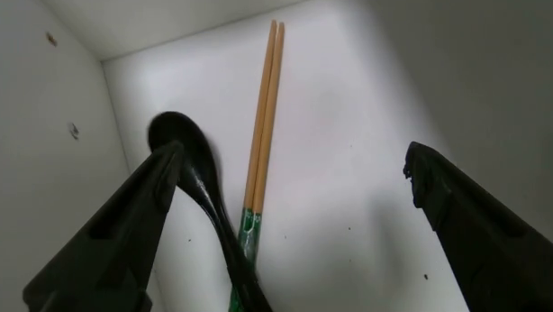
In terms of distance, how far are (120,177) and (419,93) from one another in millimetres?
237

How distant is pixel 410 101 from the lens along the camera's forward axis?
0.238 m

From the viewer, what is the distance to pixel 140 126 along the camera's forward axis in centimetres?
23.2

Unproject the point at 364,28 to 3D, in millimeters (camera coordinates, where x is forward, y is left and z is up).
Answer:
(254, -75, 110)

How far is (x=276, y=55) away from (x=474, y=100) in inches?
6.47

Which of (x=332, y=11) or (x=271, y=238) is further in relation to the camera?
(x=332, y=11)

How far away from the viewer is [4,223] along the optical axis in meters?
0.099

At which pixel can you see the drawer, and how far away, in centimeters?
[367,122], 23.4 centimeters

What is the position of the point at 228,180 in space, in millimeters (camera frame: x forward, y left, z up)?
(220, 36, -19)

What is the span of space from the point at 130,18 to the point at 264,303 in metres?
0.223

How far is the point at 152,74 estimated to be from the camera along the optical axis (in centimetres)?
24.2

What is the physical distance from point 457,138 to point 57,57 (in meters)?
0.283

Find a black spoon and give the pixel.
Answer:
[191,167]

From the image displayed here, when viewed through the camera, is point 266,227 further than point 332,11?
No

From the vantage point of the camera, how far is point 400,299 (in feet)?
0.660

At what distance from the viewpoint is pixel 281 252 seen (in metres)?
0.208

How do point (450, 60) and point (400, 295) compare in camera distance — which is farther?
point (450, 60)

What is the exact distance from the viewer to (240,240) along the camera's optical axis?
8.22 inches

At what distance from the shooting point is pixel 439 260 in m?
0.208
